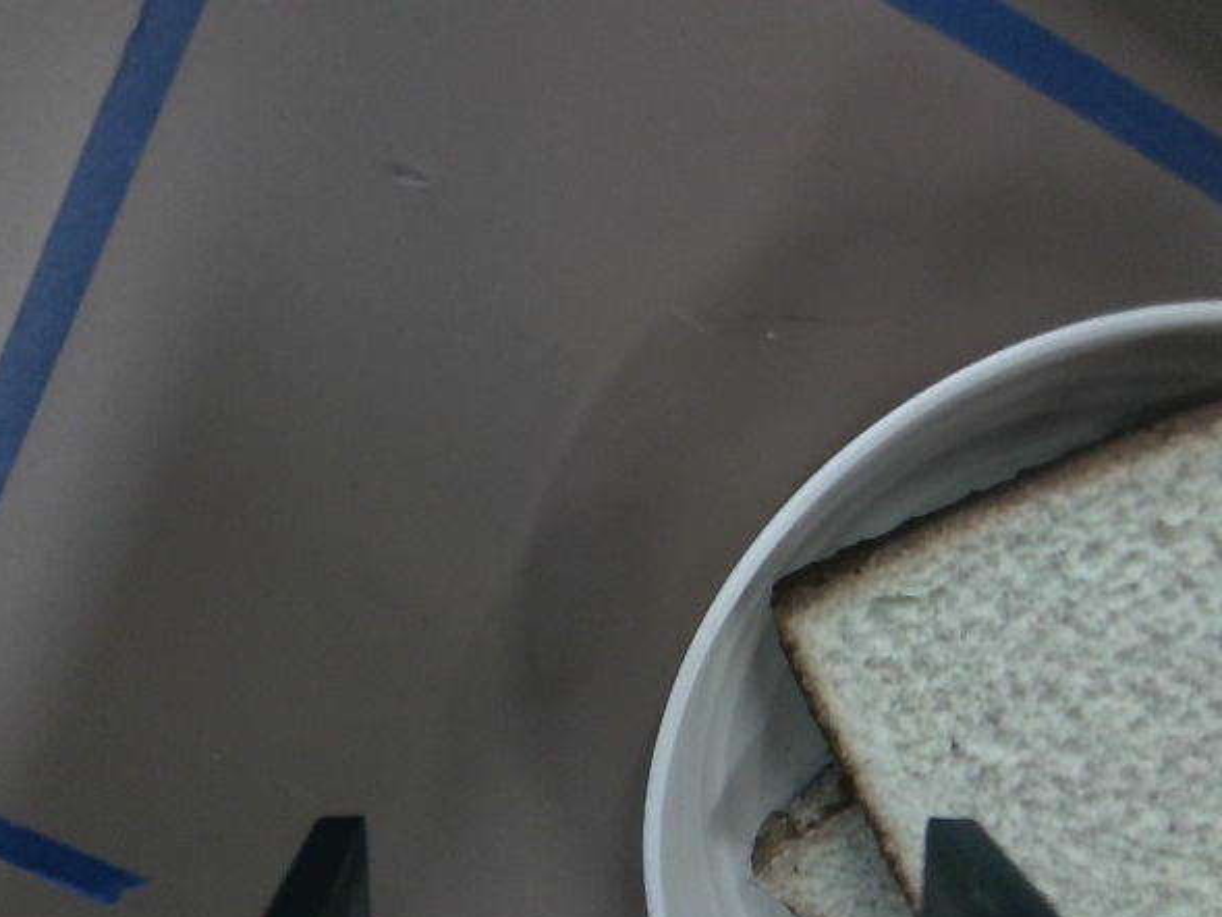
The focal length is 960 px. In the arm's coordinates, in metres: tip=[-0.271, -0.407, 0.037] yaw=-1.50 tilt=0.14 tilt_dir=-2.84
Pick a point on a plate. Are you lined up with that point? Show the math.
Plate: at (739, 745)
Going straight down, the gripper lands at: (615, 721)
Offset right in the image ≈ 0.026 m
Offset up in the image ≈ -0.004 m
Image right, in the arm's axes = (cos(yaw), sin(yaw)) = (cos(-1.50), sin(-1.50)) = (0.071, -0.997)
Image up, in the arm's axes = (-sin(yaw), cos(yaw)) = (0.997, 0.071)
Move = offset right × image right + offset up × image up = 0.026 × (0.071, -0.997) + (-0.004) × (0.997, 0.071) = (-0.002, -0.026) m
New position = tip + move = (-0.271, -0.407) + (-0.002, -0.026) = (-0.273, -0.433) m
Length of the move = √((-0.002)² + (-0.026)²) = 0.026 m
Lined up (within 0.02 m)? 0.026 ≥ 0.02, so no
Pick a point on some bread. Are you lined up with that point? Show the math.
Bread: at (1007, 662)
Going straight down, the gripper lands at: (615, 721)
Offset right in the image ≈ 0.070 m
Offset up in the image ≈ 0.022 m
Image right, in the arm's axes = (cos(yaw), sin(yaw)) = (cos(-1.50), sin(-1.50)) = (0.071, -0.997)
Image up, in the arm's axes = (-sin(yaw), cos(yaw)) = (0.997, 0.071)
Move = offset right × image right + offset up × image up = 0.070 × (0.071, -0.997) + 0.022 × (0.997, 0.071) = (0.027, -0.068) m
New position = tip + move = (-0.271, -0.407) + (0.027, -0.068) = (-0.244, -0.475) m
Length of the move = √(0.027² + (-0.068)²) = 0.073 m
Lined up (within 0.02 m)? 0.073 ≥ 0.02, so no
